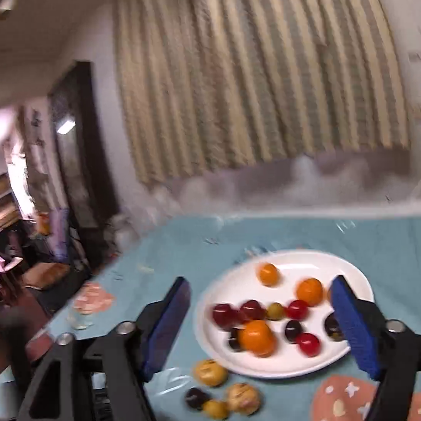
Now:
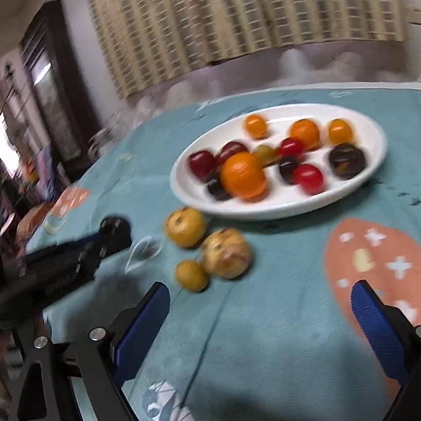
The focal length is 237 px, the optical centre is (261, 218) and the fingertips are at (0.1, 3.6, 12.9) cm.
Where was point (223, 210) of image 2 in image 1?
[241, 369]
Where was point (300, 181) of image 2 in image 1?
[300, 345]
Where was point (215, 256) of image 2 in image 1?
[235, 403]
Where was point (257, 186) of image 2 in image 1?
[267, 348]
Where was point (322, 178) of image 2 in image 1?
[317, 344]
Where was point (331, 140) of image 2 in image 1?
[330, 302]
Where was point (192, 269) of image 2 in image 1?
[216, 406]
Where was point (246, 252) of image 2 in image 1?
[257, 401]
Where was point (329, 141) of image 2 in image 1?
[328, 302]
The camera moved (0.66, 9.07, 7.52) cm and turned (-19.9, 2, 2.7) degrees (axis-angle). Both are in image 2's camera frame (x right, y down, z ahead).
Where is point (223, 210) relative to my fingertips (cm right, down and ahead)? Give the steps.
In image 1: (241, 369)
Lens distortion: too large to triangulate
Estimated depth ≈ 19.2 cm
Right of the camera = (x − centre x) × depth / focal length = (223 − 261) × 19.2 / 237 = -3.1 cm
Down from the camera = (y − centre y) × depth / focal length = (210 − 218) × 19.2 / 237 = -0.6 cm
Offset = (right, down, depth) − fingertips = (-3.1, -0.6, 19.2) − (0.1, 3.6, 12.9) = (-3.2, -4.2, 6.3) cm
Is that point where the fingertips would close? no
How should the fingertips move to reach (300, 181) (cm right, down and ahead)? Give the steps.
In image 1: (300, 345)
Lens distortion: too large to triangulate
Estimated depth ≈ 21.7 cm
Right of the camera = (x − centre x) × depth / focal length = (300 − 261) × 21.7 / 237 = 3.6 cm
Down from the camera = (y − centre y) × depth / focal length = (181 − 218) × 21.7 / 237 = -3.4 cm
Offset = (right, down, depth) − fingertips = (3.6, -3.4, 21.7) − (0.1, 3.6, 12.9) = (3.5, -7.0, 8.8) cm
Is that point where the fingertips would close? no
